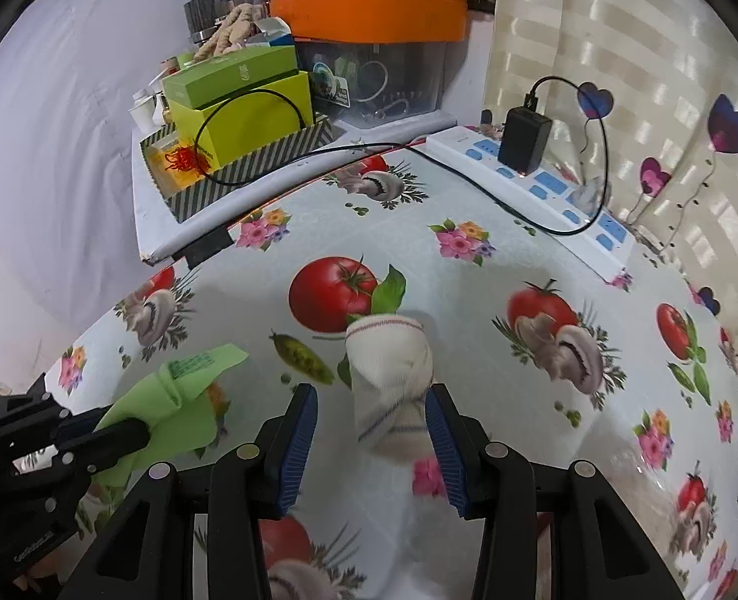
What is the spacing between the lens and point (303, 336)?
207 mm

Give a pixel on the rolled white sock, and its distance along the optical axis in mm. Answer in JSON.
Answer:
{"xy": [392, 374], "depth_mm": 142}

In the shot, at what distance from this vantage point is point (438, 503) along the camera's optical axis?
0.469 ft

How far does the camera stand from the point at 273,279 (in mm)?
236

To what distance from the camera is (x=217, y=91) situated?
0.260 meters

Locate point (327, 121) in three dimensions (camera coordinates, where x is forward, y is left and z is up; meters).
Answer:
(0.339, 0.051, 0.226)

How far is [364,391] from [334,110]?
0.402 meters

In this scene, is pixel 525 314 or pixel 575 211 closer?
pixel 525 314

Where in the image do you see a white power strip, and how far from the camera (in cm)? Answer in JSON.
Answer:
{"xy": [535, 190], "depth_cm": 25.9}

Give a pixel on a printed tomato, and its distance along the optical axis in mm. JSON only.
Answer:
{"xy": [332, 294], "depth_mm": 225}

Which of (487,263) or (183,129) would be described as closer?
(487,263)

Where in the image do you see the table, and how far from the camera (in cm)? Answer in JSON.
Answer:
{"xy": [470, 300], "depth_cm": 21.9}

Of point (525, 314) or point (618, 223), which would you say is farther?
point (618, 223)

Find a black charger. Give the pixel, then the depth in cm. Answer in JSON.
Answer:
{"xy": [524, 139], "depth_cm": 24.5}

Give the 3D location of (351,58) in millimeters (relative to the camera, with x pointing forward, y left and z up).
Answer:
(323, 24, 332)

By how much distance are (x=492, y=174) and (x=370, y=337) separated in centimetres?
23.1

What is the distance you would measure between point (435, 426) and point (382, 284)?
5.58 inches

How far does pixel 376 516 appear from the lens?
141 millimetres

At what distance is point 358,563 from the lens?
124 mm

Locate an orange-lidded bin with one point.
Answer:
(370,40)

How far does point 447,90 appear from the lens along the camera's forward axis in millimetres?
411

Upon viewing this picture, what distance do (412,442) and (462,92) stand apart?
19.37 inches

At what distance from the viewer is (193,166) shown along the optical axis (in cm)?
35.1
